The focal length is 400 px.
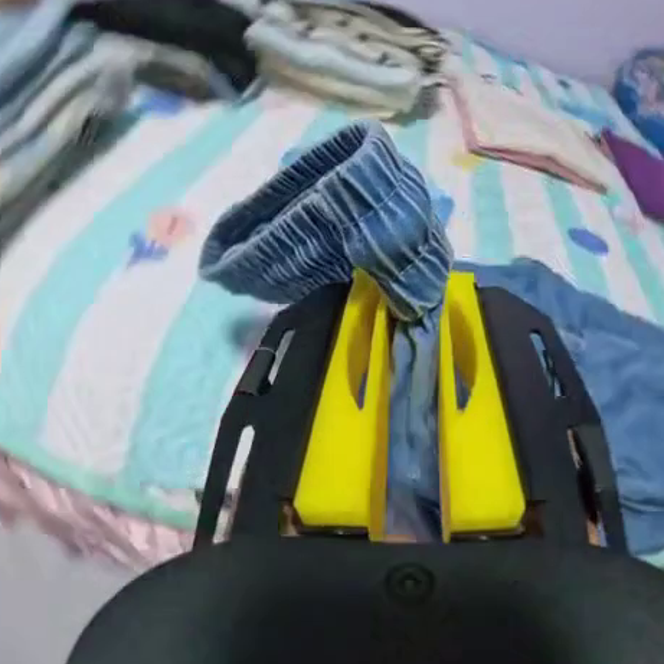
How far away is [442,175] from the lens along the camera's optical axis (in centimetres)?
69.4

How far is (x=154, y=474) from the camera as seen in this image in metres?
0.348

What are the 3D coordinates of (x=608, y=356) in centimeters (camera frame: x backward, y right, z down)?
(-45.1, 35.9, 4.3)

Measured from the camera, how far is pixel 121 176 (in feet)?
1.704

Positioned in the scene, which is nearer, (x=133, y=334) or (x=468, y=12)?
(x=133, y=334)

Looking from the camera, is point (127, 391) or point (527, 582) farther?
point (127, 391)

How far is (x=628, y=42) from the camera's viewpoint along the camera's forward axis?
50.86 inches

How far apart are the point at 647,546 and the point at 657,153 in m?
1.501

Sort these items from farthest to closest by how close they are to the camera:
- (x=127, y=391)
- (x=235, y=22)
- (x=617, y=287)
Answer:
1. (x=235, y=22)
2. (x=617, y=287)
3. (x=127, y=391)

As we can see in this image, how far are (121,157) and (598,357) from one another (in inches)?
28.82

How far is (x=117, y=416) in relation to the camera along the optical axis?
35.9cm

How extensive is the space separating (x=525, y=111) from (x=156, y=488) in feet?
3.713

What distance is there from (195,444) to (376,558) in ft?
1.113

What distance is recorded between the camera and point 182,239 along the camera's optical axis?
0.473m

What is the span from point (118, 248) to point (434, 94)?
86.8 centimetres

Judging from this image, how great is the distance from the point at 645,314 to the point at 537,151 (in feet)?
1.424

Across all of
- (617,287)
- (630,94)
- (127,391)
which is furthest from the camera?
(630,94)

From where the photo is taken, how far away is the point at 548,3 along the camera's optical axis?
51.04 inches

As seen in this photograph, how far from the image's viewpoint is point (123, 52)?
0.514 metres

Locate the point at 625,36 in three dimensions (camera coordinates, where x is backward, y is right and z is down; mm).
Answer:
(-1275, 1401, -1446)

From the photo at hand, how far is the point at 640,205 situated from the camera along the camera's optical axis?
781mm

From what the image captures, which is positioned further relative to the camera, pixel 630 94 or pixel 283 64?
pixel 630 94

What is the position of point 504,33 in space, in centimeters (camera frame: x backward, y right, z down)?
(-147.3, 78.0, -143.0)
